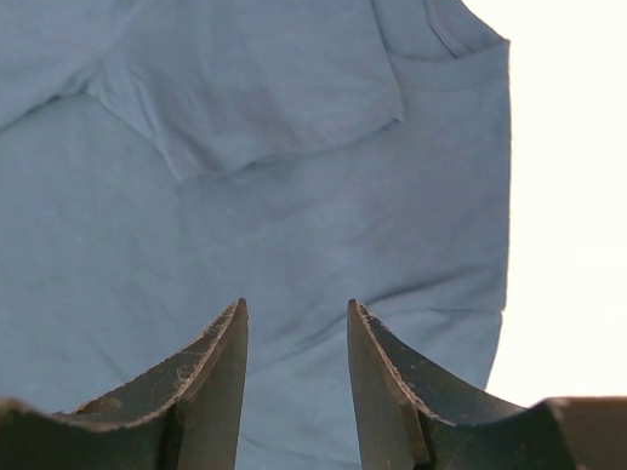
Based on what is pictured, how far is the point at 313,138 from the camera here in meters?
0.310

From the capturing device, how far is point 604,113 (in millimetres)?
301

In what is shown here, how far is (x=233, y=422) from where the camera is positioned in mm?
114

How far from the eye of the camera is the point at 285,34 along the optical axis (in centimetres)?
31.9

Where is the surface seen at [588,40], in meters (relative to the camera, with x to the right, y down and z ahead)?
(0.175, -0.124, 0.306)

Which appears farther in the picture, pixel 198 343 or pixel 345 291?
pixel 345 291

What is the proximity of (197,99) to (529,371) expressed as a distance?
0.274m

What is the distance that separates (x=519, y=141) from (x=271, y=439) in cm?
24.5

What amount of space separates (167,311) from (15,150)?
6.18 inches

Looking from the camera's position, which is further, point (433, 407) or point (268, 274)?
point (268, 274)

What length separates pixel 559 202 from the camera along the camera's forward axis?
0.977ft

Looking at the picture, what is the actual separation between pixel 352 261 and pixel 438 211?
63 mm

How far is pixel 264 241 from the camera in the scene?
30.6cm

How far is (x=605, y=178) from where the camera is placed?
0.976 feet

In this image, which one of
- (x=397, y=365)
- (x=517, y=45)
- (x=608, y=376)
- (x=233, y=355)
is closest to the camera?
(x=397, y=365)

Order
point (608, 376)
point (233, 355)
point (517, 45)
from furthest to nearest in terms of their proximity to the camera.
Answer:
point (517, 45) → point (608, 376) → point (233, 355)

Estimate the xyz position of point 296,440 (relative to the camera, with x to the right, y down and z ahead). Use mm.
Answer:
(-11, 129, 293)

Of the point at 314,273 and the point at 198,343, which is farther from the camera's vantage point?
the point at 314,273

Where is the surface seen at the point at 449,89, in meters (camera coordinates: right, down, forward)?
(0.087, -0.094, 0.309)

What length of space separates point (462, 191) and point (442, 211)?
18 mm

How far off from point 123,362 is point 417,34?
0.289 m

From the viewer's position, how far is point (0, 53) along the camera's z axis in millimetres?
329

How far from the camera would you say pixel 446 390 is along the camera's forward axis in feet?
0.264
